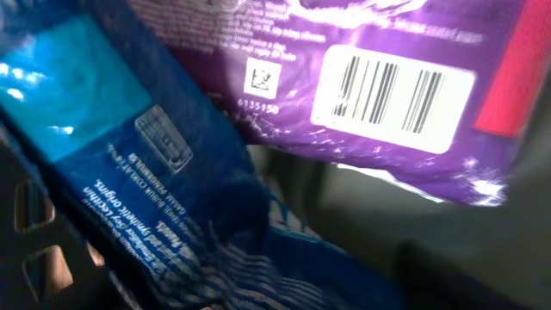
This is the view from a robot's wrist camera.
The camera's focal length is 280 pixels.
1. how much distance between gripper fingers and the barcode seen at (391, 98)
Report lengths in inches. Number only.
2.4
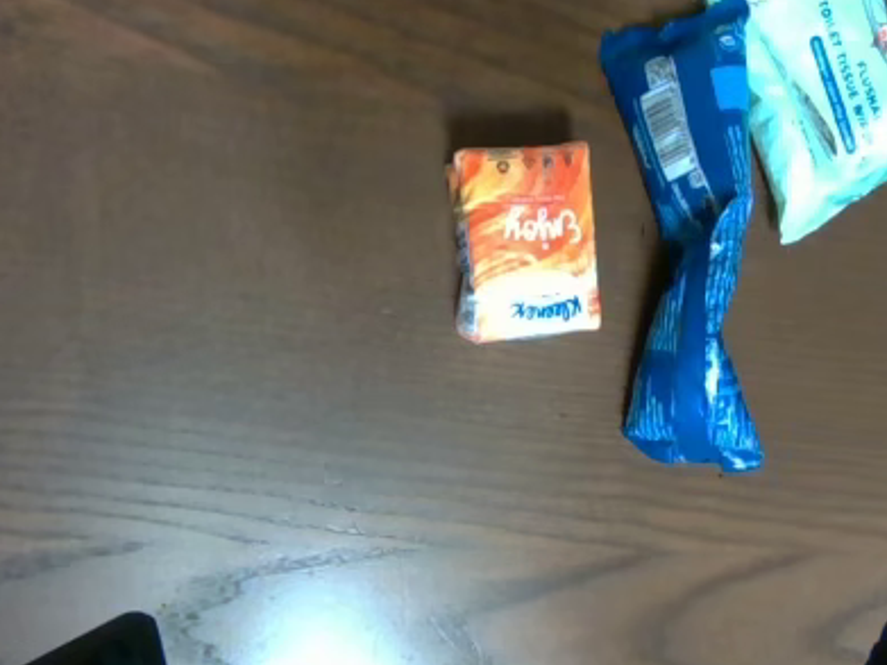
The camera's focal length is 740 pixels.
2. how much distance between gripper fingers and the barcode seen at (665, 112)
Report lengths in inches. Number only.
9.9
